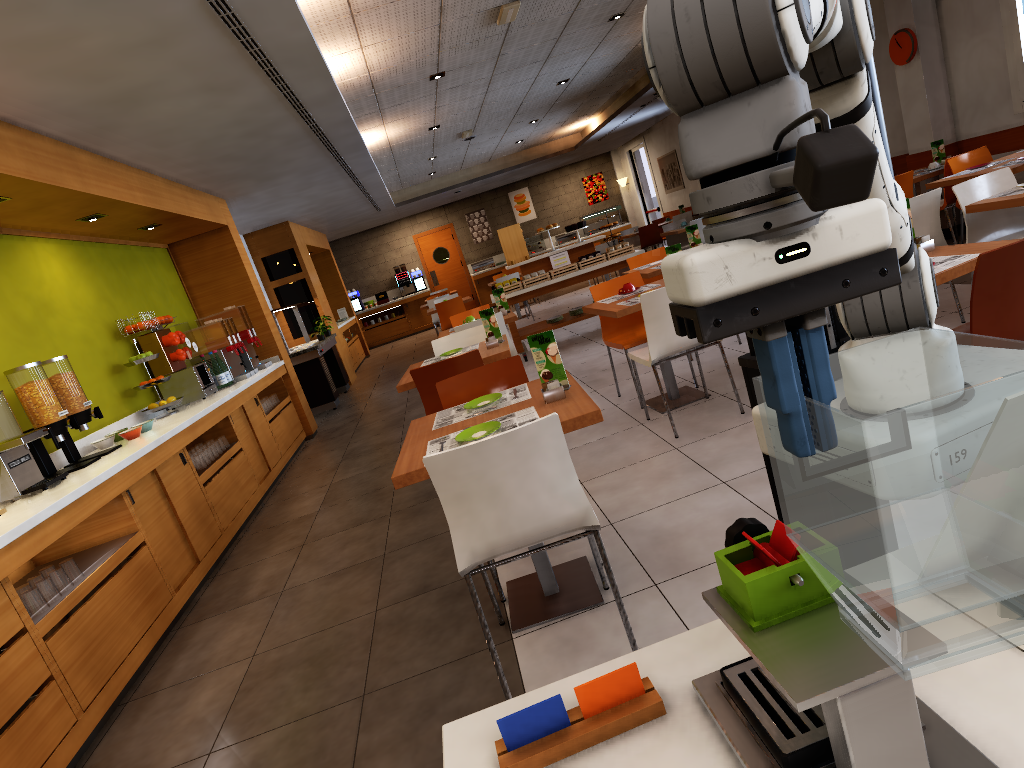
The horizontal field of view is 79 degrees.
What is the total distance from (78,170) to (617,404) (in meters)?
3.660

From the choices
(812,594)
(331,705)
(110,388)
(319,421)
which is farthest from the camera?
(319,421)

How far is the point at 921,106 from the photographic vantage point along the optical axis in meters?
5.972

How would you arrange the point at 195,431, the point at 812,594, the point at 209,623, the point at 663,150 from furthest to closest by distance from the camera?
the point at 663,150 > the point at 195,431 > the point at 209,623 > the point at 812,594

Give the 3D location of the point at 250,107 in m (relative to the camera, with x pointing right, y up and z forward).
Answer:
(-1.683, 1.779, 3.975)

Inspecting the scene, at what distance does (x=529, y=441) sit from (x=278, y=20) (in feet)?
8.343

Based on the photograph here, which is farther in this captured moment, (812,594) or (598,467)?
(598,467)

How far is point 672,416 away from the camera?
3.835 m

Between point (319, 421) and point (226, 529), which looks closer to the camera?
point (226, 529)

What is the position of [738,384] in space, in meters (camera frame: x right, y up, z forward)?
(1.472, -0.003, 4.016)

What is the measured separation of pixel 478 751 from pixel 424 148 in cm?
916.0

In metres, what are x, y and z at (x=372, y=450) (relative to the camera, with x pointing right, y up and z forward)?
(-1.214, -0.579, 5.378)

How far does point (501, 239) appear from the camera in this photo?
22.865ft

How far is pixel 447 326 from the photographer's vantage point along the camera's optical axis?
871.8cm

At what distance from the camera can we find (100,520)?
309.9 cm

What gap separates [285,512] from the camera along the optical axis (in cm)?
446.1

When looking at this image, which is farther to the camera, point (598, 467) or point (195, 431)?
point (195, 431)

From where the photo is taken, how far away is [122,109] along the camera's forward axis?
11.036 feet

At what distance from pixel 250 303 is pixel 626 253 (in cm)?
399.4

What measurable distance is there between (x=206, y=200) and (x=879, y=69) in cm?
703.0

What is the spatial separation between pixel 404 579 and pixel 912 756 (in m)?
2.631

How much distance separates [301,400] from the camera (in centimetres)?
664.1

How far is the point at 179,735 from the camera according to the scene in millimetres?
2272
